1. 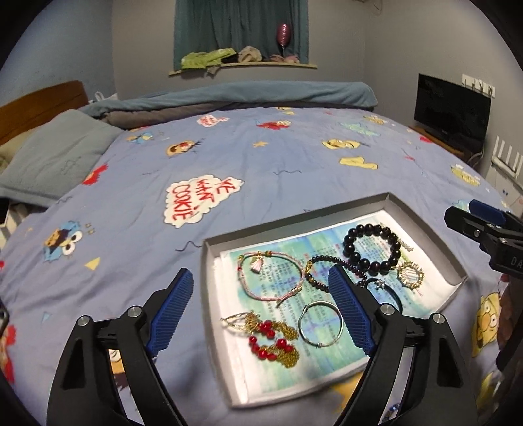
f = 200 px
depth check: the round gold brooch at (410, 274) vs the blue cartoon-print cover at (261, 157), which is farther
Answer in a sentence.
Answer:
Depth comparison of the round gold brooch at (410, 274) and the blue cartoon-print cover at (261, 157): the farther is the blue cartoon-print cover.
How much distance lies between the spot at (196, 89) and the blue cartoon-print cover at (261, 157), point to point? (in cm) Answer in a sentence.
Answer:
Measured in 3D, the distance from the spot at (196, 89) to the blue cartoon-print cover at (261, 157) is 80.2 centimetres.
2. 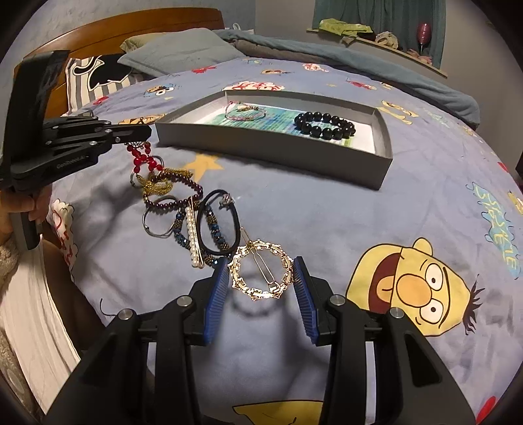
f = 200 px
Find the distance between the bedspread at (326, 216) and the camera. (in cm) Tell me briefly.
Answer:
The bedspread at (326, 216) sits 15.5 centimetres from the camera.
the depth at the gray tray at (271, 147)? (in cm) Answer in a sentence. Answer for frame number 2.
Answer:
Seen from the camera, the gray tray at (271, 147) lies at a depth of 18.8 centimetres.
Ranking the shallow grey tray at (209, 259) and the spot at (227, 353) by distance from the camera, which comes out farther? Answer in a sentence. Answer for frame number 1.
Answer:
Comparing the spot at (227, 353) and the shallow grey tray at (209, 259), the more distant object is the shallow grey tray at (209, 259).
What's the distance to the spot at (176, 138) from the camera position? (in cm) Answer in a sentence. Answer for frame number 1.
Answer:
Seen from the camera, the spot at (176, 138) lies at a depth of 64.2 centimetres.
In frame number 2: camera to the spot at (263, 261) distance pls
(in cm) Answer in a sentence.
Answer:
Measured from the camera, the spot at (263, 261) is 14.5 centimetres away.
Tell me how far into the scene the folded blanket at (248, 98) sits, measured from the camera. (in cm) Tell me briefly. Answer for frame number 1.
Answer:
The depth of the folded blanket at (248, 98) is 95.5 centimetres.
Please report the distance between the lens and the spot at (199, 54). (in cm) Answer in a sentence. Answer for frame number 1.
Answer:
Seen from the camera, the spot at (199, 54) lies at a depth of 157.6 centimetres.
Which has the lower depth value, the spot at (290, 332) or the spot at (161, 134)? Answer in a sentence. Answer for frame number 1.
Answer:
The spot at (290, 332) and the spot at (161, 134) differ in depth, and the closer of them is the spot at (290, 332).
